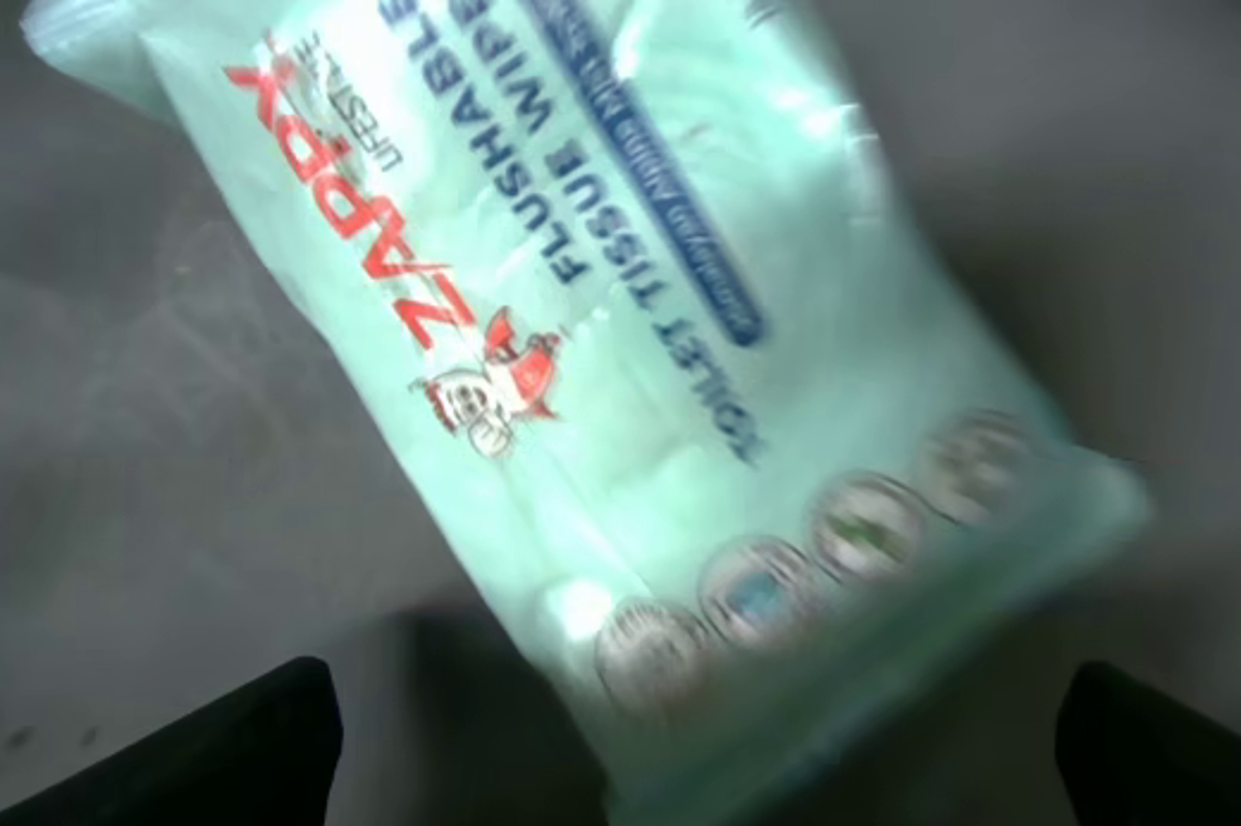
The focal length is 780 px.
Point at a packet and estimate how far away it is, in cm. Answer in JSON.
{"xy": [760, 485], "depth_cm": 9.4}
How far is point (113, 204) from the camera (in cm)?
9.8
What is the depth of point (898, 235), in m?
0.095
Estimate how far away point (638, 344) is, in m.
0.090
